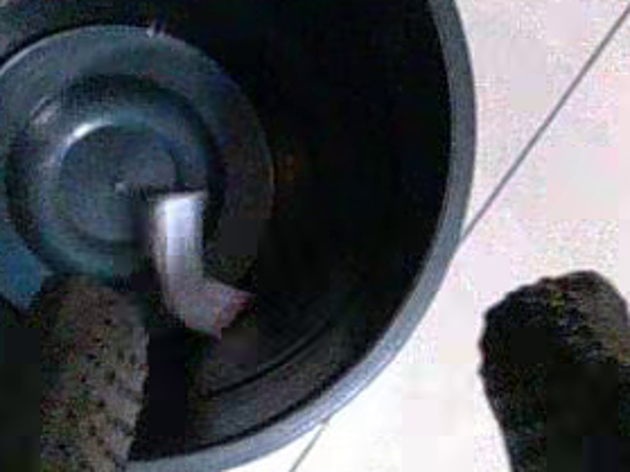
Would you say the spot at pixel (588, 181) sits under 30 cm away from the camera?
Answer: No.
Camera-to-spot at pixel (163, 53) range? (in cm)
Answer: Its depth is about 54 cm.
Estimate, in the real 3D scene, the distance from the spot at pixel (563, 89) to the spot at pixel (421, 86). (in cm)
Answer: Around 32 cm, point to point.
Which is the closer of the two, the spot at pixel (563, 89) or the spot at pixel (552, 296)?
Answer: The spot at pixel (552, 296) is the nearer one.
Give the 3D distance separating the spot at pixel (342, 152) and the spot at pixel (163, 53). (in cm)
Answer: I get 15 cm.
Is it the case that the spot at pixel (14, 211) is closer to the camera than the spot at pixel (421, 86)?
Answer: No.
